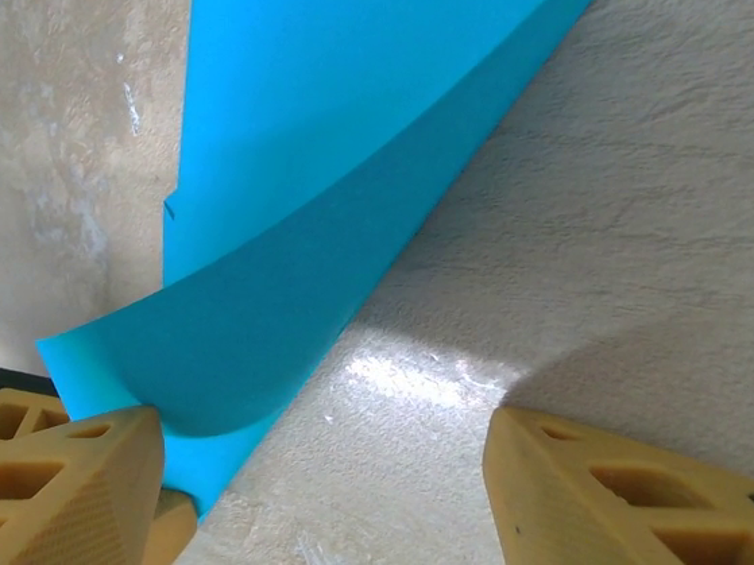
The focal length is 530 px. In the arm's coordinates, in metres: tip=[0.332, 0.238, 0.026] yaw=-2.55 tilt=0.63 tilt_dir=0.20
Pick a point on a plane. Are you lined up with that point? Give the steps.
Plane: at (327, 161)
Spot straight below the gripper: (371, 392)
Error right in the image ≈ -0.008 m
Error up in the image ≈ 0.045 m
Image right, in the arm's axes = (cos(yaw), sin(yaw)) = (cos(-2.55), sin(-2.55)) = (-0.830, -0.558)
Image up, in the arm's axes = (-sin(yaw), cos(yaw)) = (0.558, -0.830)
Move = error right × image right + error up × image up = -0.008 × (-0.830, -0.558) + 0.045 × (0.558, -0.830) = (0.032, -0.033) m
Goal = tip + move = (0.332, 0.238) + (0.032, -0.033) = (0.364, 0.205) m
Length of the move = √(0.032² + (-0.033)²) = 0.046 m
Lined up (within 0.02 m)? 0.046 ≥ 0.02, so no
